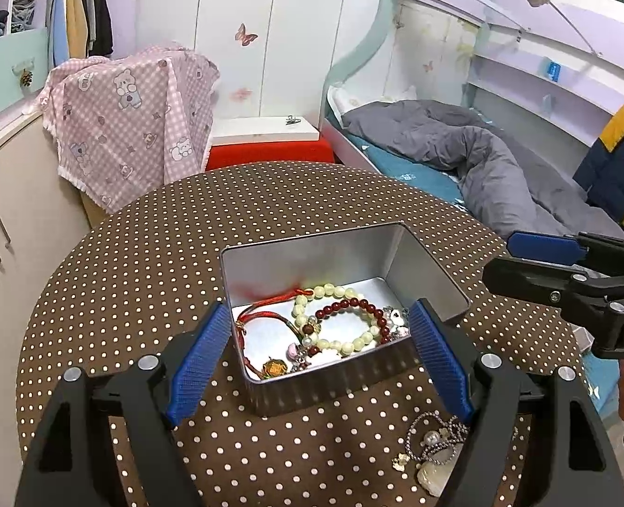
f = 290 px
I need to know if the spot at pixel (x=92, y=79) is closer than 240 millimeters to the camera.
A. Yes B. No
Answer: B
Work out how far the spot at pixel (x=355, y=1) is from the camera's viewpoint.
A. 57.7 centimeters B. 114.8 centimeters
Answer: B
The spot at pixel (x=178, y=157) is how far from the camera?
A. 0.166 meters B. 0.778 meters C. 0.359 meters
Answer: B
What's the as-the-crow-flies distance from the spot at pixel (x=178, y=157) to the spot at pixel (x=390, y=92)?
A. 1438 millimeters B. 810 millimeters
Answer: A
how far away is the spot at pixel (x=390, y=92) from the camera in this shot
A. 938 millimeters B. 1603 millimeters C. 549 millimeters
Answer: B
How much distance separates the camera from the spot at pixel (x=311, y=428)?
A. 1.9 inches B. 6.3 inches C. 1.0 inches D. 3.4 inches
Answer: B
